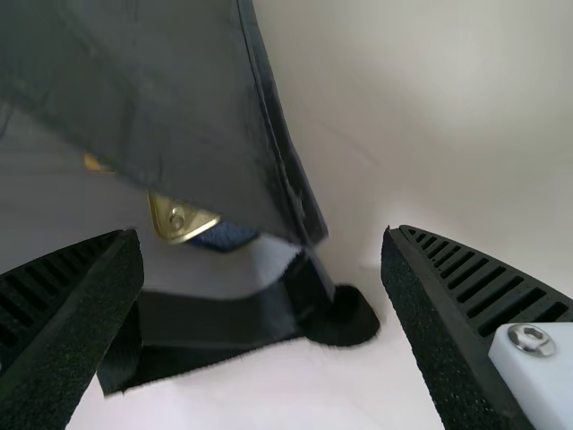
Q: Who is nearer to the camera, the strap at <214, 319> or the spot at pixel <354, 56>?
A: The strap at <214, 319>
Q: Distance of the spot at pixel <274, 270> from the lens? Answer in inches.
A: Around 8.3in
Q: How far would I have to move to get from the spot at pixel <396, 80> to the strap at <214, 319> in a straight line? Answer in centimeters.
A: Around 17.2cm
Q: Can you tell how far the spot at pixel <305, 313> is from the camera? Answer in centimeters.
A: Around 18.5cm
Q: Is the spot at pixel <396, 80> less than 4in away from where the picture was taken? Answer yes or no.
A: No
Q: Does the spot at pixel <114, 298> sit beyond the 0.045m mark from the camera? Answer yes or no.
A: Yes
